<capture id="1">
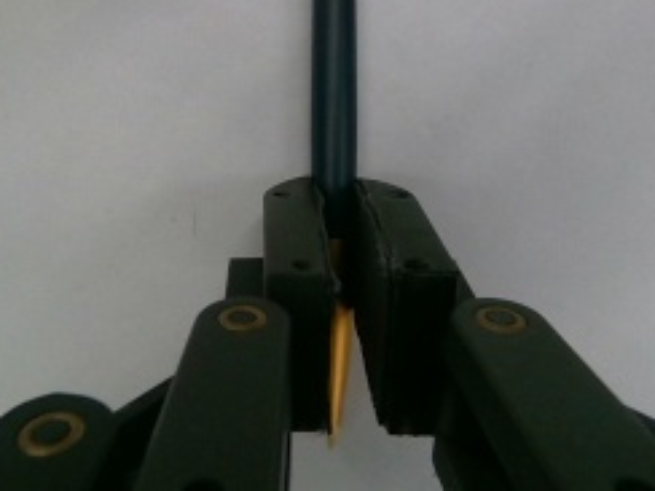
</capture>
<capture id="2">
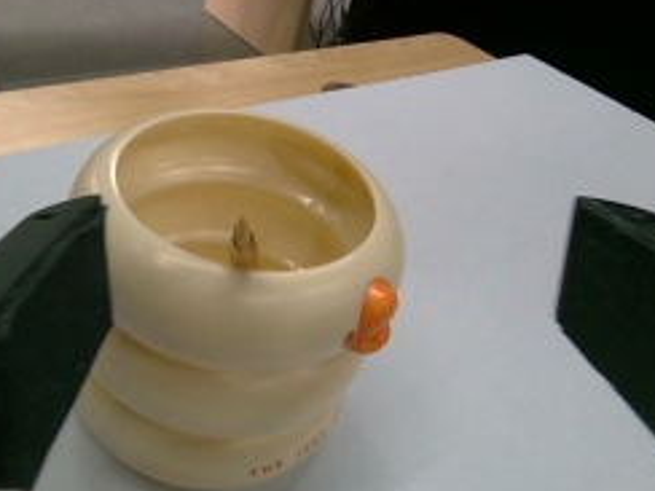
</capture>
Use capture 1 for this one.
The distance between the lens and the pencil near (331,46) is 4.0 in.
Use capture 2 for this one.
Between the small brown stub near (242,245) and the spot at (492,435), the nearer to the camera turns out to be the small brown stub near (242,245).
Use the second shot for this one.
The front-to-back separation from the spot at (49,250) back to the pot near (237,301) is 2.6 in.
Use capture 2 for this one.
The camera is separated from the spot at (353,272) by 6.1 in.
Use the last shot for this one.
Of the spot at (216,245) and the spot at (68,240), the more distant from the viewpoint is the spot at (216,245).
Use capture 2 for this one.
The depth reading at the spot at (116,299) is 5.8 in.
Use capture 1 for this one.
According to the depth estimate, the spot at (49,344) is 4.4 in from the camera.
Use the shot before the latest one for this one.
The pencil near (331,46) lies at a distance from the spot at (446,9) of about 0.9 in.
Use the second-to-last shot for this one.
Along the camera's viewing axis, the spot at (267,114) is 4.2 in out.
